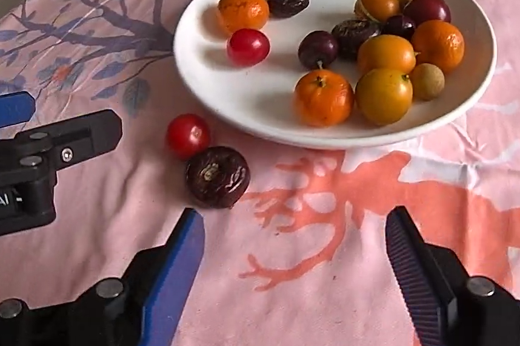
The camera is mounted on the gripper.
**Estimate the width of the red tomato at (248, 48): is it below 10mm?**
No.

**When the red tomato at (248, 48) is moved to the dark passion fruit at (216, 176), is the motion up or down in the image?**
down

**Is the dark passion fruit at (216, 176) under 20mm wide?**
No.

